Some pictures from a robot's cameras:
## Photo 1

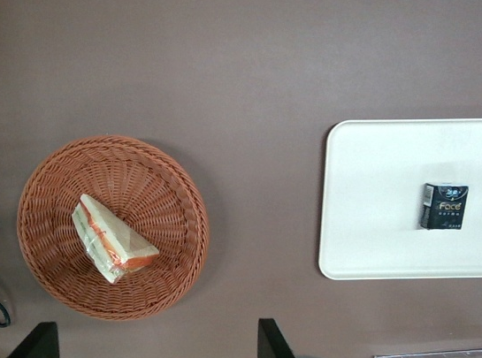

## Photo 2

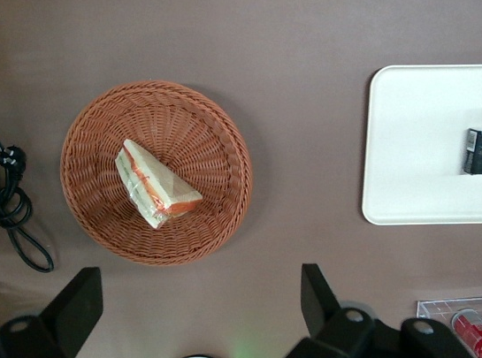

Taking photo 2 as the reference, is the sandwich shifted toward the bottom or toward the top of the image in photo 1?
toward the bottom
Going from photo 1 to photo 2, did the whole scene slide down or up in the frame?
up
